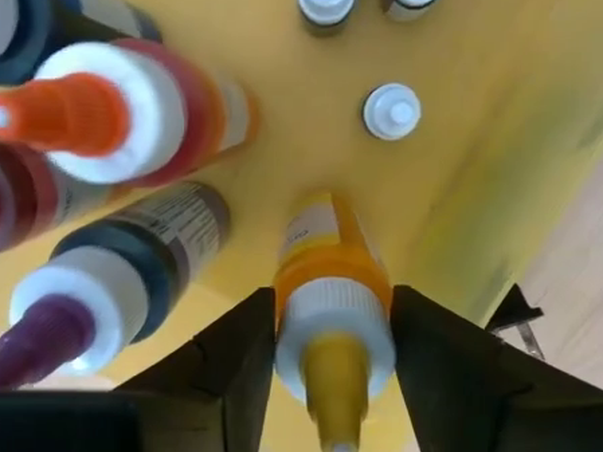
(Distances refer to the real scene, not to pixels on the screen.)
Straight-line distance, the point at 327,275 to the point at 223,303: 0.11 metres.
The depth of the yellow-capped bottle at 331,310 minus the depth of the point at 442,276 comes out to -0.11 metres.
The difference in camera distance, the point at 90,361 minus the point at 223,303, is -0.11 metres.
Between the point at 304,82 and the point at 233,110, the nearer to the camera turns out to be the point at 233,110.
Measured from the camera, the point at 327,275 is 0.10 metres away.
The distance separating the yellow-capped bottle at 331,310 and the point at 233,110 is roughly 0.07 metres.
